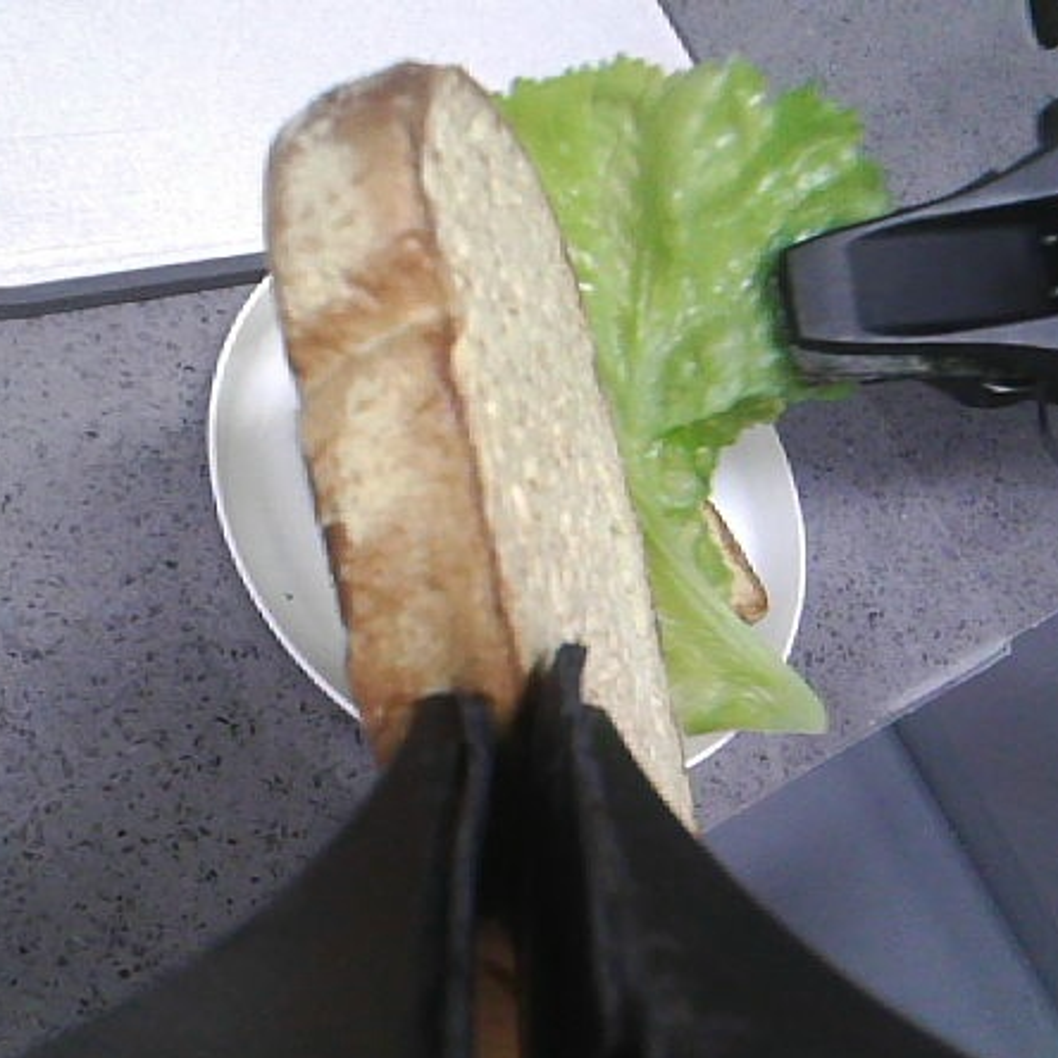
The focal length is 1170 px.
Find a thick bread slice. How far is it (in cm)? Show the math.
Position in the image: (456, 418)
Edge pixels: (389, 70), (514, 703)
Size in the image = sqrt((514 - 389)**2 + (703 - 70)**2) = 645 px
True size ~ 6.9 cm
Distance = focal length * true size / size in the image = 1170 * 6.9 / 645 = 12.5 cm
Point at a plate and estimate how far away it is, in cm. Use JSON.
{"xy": [265, 506], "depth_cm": 31.0}
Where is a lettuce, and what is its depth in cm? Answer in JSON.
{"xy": [682, 177], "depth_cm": 23.4}
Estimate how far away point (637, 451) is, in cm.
24.8
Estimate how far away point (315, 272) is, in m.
0.121
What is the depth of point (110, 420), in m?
0.308
